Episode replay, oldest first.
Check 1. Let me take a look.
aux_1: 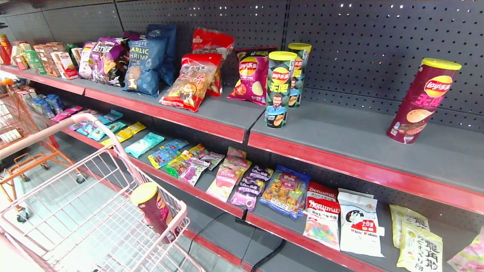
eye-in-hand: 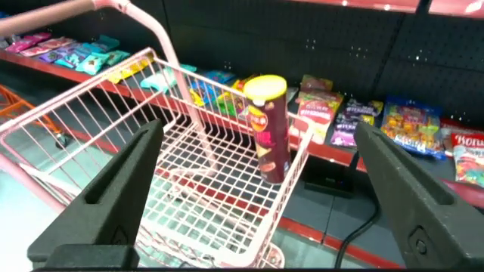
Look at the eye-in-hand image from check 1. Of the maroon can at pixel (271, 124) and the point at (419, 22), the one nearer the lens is the maroon can at pixel (271, 124).
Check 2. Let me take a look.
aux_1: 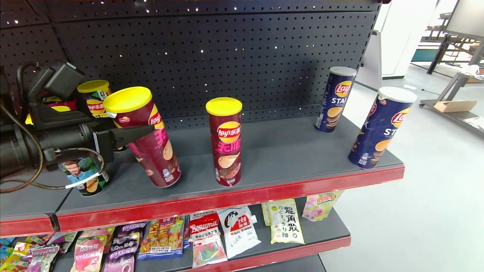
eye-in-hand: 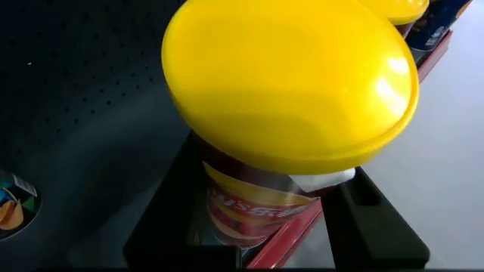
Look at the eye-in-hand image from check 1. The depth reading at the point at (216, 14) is 93.1 centimetres.
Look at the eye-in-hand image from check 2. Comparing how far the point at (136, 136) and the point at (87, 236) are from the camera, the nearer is the point at (87, 236).
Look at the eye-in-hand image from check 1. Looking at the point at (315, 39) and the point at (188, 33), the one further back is the point at (188, 33).
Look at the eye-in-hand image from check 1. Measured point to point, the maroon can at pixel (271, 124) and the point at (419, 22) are 61.6 centimetres apart.
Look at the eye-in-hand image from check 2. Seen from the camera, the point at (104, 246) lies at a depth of 26.3 centimetres.
